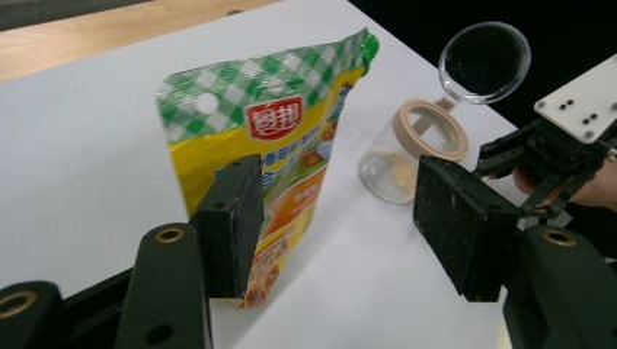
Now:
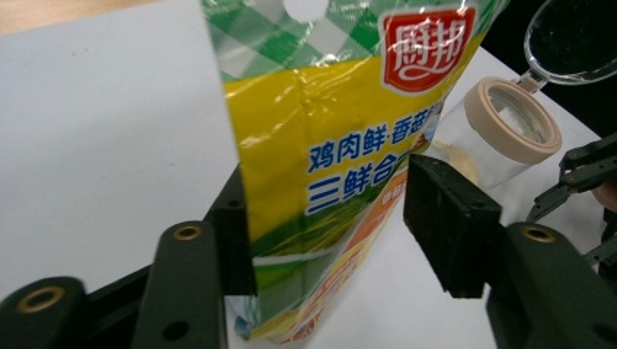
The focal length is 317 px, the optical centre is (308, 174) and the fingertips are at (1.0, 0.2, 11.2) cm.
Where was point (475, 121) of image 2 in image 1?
[399, 137]
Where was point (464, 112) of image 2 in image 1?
[393, 131]
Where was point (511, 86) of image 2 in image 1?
[431, 106]
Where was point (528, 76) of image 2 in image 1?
[447, 96]
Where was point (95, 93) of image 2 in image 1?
[92, 122]
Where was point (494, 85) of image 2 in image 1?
[416, 106]
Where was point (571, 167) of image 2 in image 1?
[483, 158]
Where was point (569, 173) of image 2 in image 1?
[482, 162]
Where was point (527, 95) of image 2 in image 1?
[445, 113]
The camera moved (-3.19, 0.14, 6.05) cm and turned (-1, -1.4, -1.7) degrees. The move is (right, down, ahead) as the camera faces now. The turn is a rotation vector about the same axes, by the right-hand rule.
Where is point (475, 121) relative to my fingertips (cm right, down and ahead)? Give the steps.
Same point in image 1: (399, 137)
Lens distortion: small
Without the rotation = (399, 137) rotated by (1, 1.4, 1.7) degrees = (409, 134)
Shift in x = 409 - 475 = -66 px
Pixels from centre = 409 - 308 = 101 px
Depth = (focal length · move right - pixels from centre · move ahead) / shift = (317 · (-3.19) - 101 · 6.05) / (-66) = (-1011.23 - 611.05) / (-66) = -1622.28 / (-66) = 24.6 cm
Right of the camera = (x - centre x) · depth / focal length = (475 - 308) · 24.6 / 317 = 13.0 cm
Down from the camera = (y - centre y) · depth / focal length = (121 - 174) · 24.6 / 317 = -4.1 cm
From the fingertips = (right, down, depth) - fingertips = (13.0, -4.1, 24.6) - (1.0, 0.2, 11.2) = (12.0, -4.3, 13.4) cm
Is that point where the fingertips would close? no
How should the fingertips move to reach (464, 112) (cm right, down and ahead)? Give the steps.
Same point in image 1: (393, 131)
Lens distortion: small
Without the rotation = (393, 131) rotated by (1, 1.4, 1.7) degrees = (403, 128)
Shift in x = 403 - 464 = -61 px
Pixels from centre = 403 - 308 = 95 px
Depth = (focal length · move right - pixels from centre · move ahead) / shift = (317 · (-3.19) - 95 · 6.05) / (-61) = (-1011.23 - 574.75) / (-61) = -1585.98 / (-61) = 26.0 cm
Right of the camera ≈ 12.9 cm
Down from the camera ≈ -5.1 cm
From the fingertips = (right, down, depth) - fingertips = (12.9, -5.1, 26.0) - (1.0, 0.2, 11.2) = (11.9, -5.3, 14.8) cm
Is that point where the fingertips would close? no
